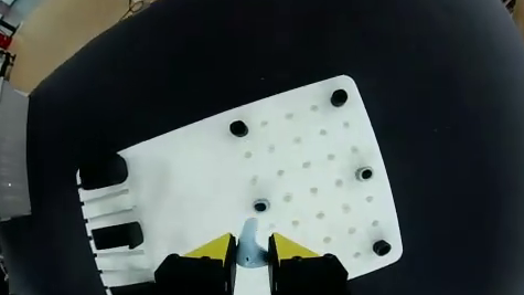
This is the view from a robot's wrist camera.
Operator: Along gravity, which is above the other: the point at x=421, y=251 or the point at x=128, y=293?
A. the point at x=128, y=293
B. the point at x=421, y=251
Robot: A
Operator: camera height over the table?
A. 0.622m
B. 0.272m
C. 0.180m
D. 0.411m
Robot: C
